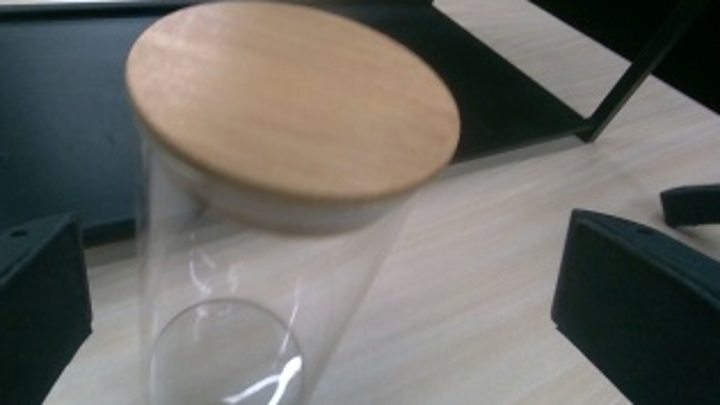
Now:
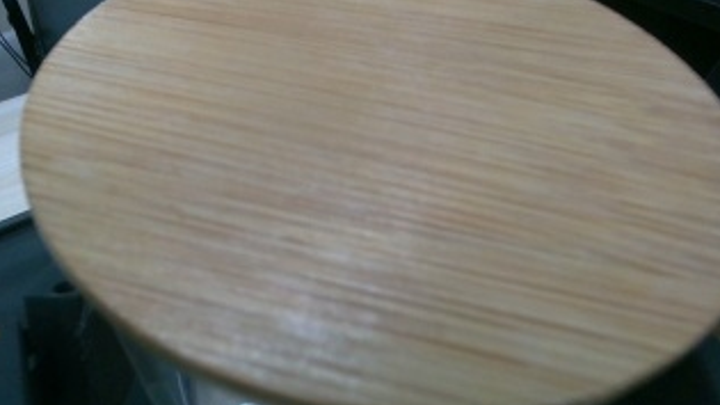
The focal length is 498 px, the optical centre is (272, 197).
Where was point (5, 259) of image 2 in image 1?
[53, 33]
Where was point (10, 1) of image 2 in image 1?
out of view
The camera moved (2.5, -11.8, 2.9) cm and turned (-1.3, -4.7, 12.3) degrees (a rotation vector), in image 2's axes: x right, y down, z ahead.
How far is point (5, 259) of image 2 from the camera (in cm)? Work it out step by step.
Same point in image 1: (53, 33)
Lens distortion: small
Without the rotation = (53, 33) rotated by (1.3, 4.7, -12.3) degrees = (69, 71)
Parallax in y = 71 - 259 = -188 px
Pixels from centre = 71 - 197 = -126 px
Depth = (focal length * move down - pixels from centre * move ahead) / parallax = (498 * (-11.8) - (-126) * 2.9) / (-188) = (-5876.4 - (-365.4)) / (-188) = -5511 / (-188) = 29.3 cm
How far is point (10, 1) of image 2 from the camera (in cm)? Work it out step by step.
Same point in image 1: out of view, so can't triangulate
Estimated depth ~ 93.5 cm
